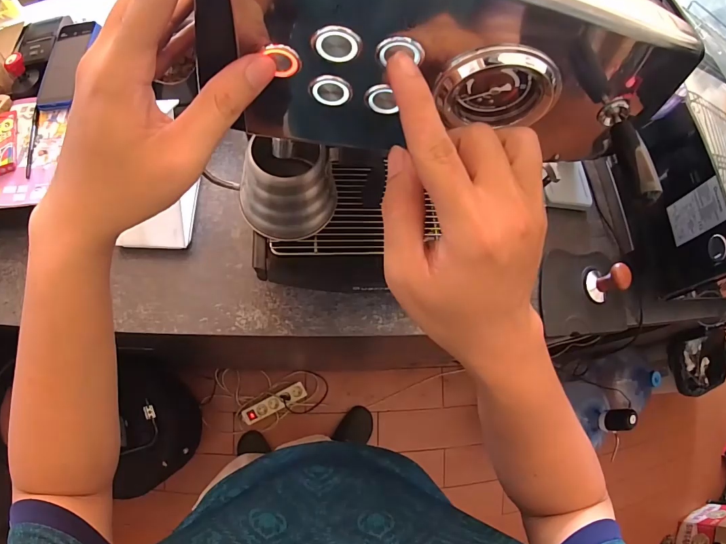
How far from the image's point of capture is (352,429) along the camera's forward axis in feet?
4.357

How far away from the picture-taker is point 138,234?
0.501m

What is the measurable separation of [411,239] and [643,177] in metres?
0.143

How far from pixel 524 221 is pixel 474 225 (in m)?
0.031

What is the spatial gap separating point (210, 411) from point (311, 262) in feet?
3.268

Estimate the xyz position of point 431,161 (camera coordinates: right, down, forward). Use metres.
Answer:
(0.030, -0.047, 0.175)

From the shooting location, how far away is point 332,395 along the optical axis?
1.345 m

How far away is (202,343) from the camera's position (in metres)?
1.270

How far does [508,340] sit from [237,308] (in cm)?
42.3

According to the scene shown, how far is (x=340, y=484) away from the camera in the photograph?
331mm

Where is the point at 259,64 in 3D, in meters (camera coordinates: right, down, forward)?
(-0.045, -0.097, 0.172)

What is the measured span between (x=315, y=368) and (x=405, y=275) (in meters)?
1.202

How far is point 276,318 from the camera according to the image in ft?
1.842

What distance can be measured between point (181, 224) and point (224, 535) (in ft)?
1.356

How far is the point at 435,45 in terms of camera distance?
0.631ft

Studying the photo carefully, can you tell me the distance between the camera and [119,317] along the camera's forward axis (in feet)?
1.675

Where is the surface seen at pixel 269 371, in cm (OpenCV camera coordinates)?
(-30.4, 33.0, 133.2)

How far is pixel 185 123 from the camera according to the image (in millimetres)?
164
